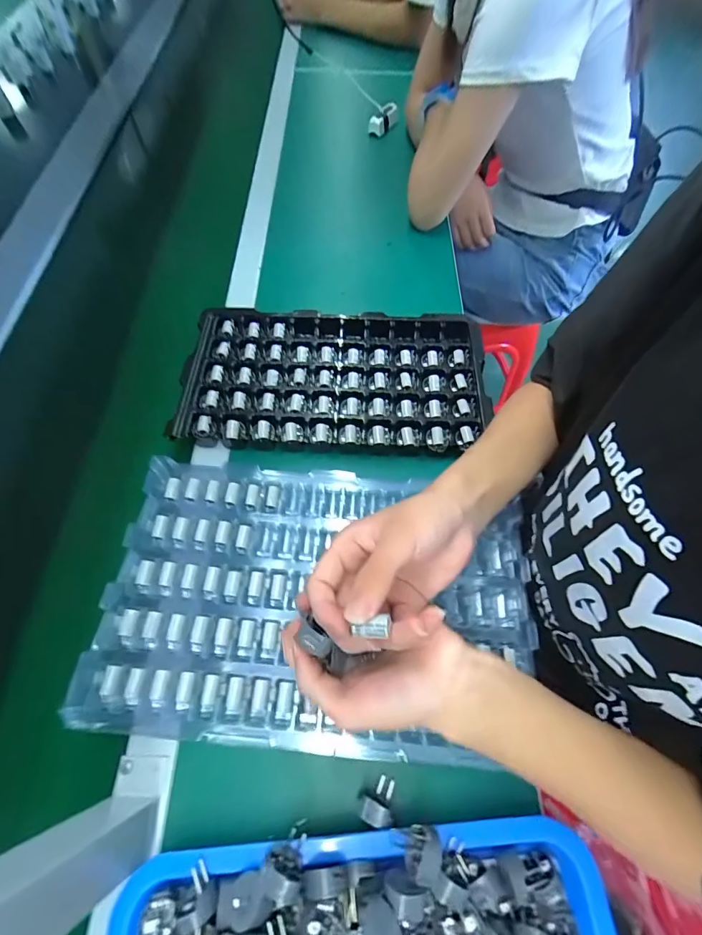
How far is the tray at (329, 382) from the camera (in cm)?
48.7
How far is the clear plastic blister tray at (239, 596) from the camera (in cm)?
35.6
